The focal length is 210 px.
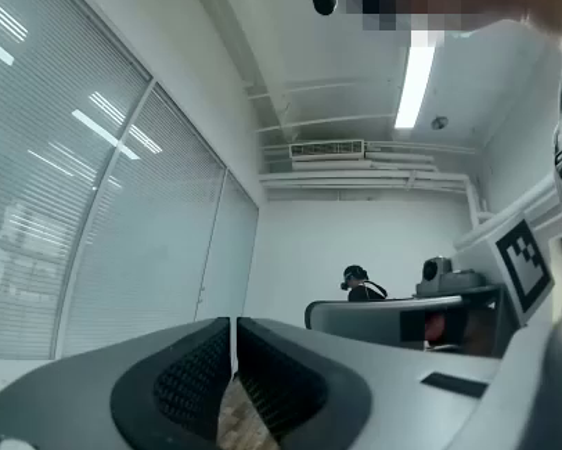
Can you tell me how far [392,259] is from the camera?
9.051 ft

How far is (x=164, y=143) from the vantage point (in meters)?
1.15

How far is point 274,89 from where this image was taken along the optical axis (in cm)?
216.1

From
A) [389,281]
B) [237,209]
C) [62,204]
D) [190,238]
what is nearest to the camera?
[62,204]

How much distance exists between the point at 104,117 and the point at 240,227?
5.874 ft

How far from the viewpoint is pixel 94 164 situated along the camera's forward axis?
27.69 inches

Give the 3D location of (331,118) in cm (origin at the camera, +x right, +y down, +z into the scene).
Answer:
(62.3, -121.5, 230.7)

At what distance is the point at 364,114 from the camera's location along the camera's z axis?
242.1cm

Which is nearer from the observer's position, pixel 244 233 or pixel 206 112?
pixel 206 112

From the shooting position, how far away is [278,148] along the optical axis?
2983 mm

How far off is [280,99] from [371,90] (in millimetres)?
1048

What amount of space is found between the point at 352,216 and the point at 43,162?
10.494ft

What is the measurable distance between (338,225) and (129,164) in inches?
104.37

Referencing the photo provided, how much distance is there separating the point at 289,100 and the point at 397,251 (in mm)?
2379

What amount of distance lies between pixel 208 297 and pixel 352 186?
90.39 inches

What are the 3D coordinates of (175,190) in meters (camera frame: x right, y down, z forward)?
(-0.718, -0.241, 1.293)

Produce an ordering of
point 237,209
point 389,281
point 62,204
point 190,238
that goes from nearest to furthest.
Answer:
point 62,204
point 190,238
point 237,209
point 389,281

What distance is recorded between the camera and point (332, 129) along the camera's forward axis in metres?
2.75

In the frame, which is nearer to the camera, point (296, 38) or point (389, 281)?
point (296, 38)

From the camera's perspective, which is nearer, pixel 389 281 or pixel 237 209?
pixel 237 209

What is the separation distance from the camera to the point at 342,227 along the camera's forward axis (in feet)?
9.74

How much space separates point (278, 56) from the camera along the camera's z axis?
1.81 m

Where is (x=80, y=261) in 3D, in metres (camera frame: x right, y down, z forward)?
(-0.890, 0.179, 0.667)
